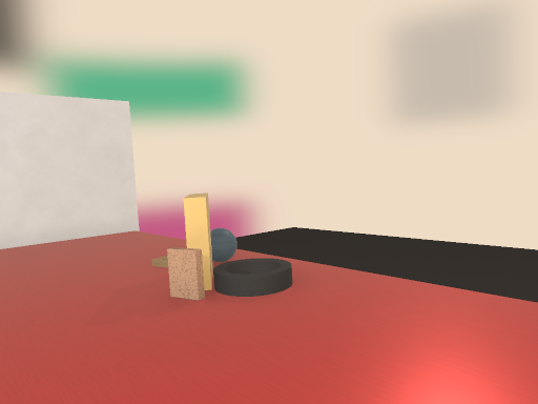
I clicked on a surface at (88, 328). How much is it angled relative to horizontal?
About 0 degrees.

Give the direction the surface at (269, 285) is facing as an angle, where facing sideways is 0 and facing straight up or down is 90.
About 0 degrees.

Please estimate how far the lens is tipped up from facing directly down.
About 86 degrees.

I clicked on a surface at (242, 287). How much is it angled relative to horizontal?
About 90 degrees.

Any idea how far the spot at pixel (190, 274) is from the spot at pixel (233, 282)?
About 0.051m.

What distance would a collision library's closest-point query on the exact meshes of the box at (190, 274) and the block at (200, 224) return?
About 0.014m.

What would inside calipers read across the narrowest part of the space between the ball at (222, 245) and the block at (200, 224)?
About 0.018m.

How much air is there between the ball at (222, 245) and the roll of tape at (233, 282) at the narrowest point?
About 0.084m.

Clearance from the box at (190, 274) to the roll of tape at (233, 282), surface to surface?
About 0.023m.

